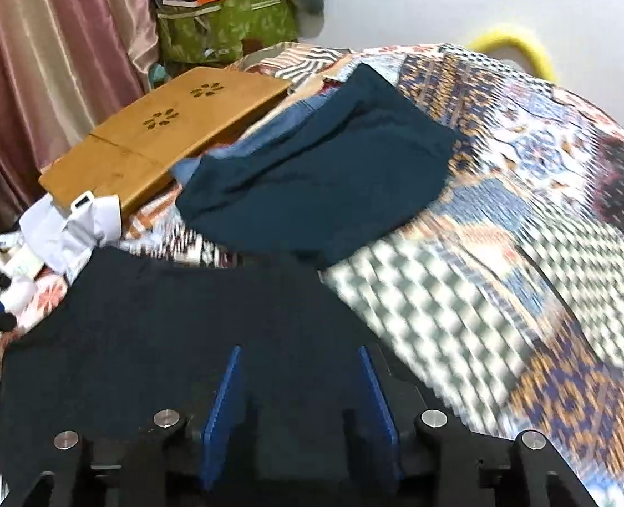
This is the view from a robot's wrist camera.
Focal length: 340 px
### Which one is deeper in the image, the patchwork bedspread @ (557,247) or the dark teal folded garment @ (324,186)?
dark teal folded garment

### Please estimate how far the patchwork bedspread @ (557,247) lies from the dark teal folded garment @ (324,186). I need it in mm. Just the number.
264

### Which is further off, the surface at (76,184) or the surface at (181,255)?
surface at (76,184)

### In this picture, how far from the camera is the surface at (295,293)? I need it in mm. Just the number.
221

### How do the surface at (186,417) and the surface at (219,121) compare, which is closer to the camera?
surface at (186,417)

